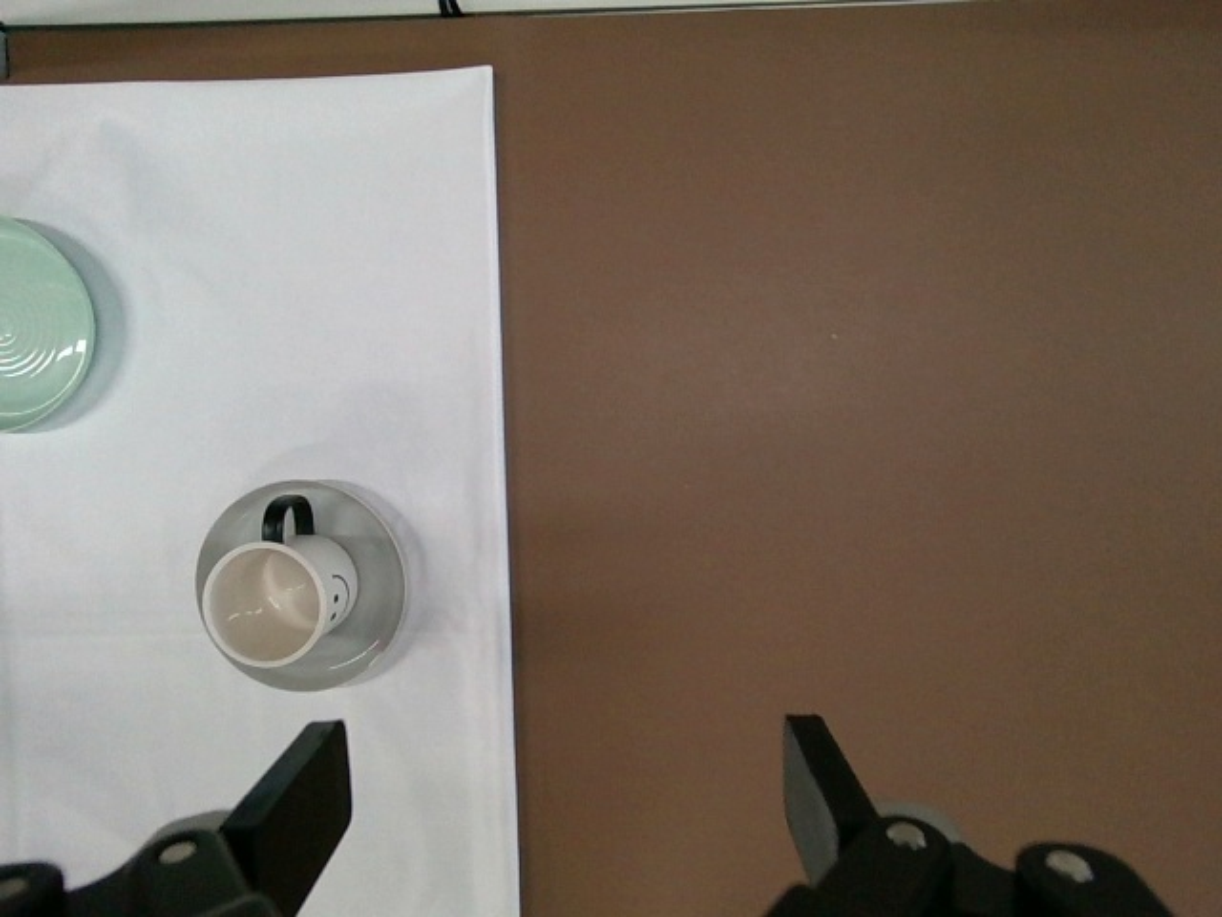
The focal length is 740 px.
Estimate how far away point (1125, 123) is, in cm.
61.0
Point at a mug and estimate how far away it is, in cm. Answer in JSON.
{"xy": [277, 593], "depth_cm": 59.5}
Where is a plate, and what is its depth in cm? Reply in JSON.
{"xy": [44, 297], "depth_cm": 63.6}
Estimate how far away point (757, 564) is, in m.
0.636
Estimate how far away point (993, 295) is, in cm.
62.0
